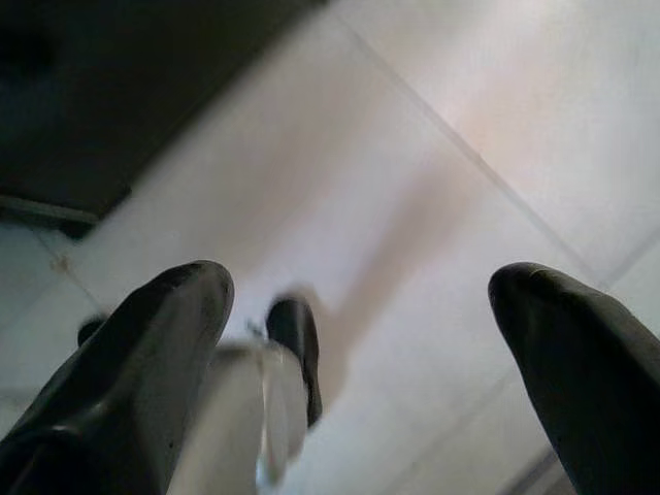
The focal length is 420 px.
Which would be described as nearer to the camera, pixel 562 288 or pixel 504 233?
pixel 562 288

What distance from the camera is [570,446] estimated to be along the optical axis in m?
0.07

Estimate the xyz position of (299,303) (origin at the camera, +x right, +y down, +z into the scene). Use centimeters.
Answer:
(-4.5, 8.8, 60.4)

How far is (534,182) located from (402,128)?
0.680ft

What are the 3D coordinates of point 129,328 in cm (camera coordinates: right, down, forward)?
(-3.2, 1.4, 6.6)

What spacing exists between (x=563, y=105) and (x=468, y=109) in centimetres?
13.6

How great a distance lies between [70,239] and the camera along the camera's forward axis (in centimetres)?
61.1

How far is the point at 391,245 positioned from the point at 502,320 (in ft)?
1.67

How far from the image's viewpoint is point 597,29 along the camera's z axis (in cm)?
59.7

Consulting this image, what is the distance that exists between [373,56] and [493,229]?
306mm

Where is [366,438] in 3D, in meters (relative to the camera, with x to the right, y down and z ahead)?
(0.052, 0.286, 0.606)

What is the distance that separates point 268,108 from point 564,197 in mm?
449

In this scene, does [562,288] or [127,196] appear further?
[127,196]

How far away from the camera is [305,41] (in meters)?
0.60

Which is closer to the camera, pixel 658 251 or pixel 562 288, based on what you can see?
pixel 562 288

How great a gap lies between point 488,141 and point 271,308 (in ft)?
1.31

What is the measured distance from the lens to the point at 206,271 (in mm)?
93

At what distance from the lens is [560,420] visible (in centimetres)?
7.7

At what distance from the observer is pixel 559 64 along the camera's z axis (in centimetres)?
60.0

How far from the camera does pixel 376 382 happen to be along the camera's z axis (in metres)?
0.61

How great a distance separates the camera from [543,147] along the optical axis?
60.3 centimetres
